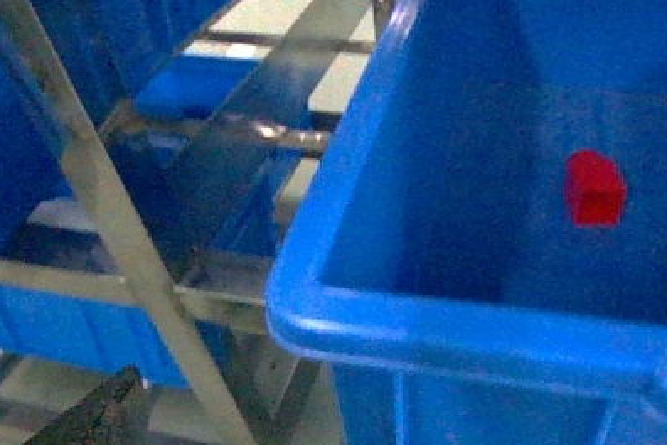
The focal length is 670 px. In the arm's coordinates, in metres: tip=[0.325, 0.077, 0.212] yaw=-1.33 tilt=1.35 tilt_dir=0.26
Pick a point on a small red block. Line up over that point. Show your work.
Small red block: pixel (595, 187)
Where the gripper would land: below the image
Error right in the image: about 0.133 m
Error up in the image: about 0.309 m
Image right, in the arm's axes = (cos(yaw), sin(yaw)) = (cos(-1.33), sin(-1.33)) = (0.238, -0.971)
Image up, in the arm's axes = (-sin(yaw), cos(yaw)) = (0.971, 0.238)
Move = error right * image right + error up * image up = 0.133 * (0.238, -0.971) + 0.309 * (0.971, 0.238) = (0.332, -0.056) m
Goal = tip + move = (0.325, 0.077) + (0.332, -0.056) = (0.657, 0.021) m
Length of the move = sqrt(0.332^2 + (-0.056)^2) = 0.337 m
Lined up before moving (within 0.02 m)? 0.337 >= 0.02, so no
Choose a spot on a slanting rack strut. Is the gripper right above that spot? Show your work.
Slanting rack strut: pixel (69, 142)
Where the gripper would land: below the image
Error right in the image: about -0.180 m
Error up in the image: about 0.240 m
Image right, in the arm's axes = (cos(yaw), sin(yaw)) = (cos(-1.33), sin(-1.33)) = (0.238, -0.971)
Image up, in the arm's axes = (-sin(yaw), cos(yaw)) = (0.971, 0.238)
Move = error right * image right + error up * image up = -0.180 * (0.238, -0.971) + 0.240 * (0.971, 0.238) = (0.190, 0.232) m
Goal = tip + move = (0.325, 0.077) + (0.190, 0.232) = (0.515, 0.309) m
Length of the move = sqrt(0.190^2 + 0.232^2) = 0.300 m
Lined up (within 0.02 m)? 0.300 >= 0.02, so no
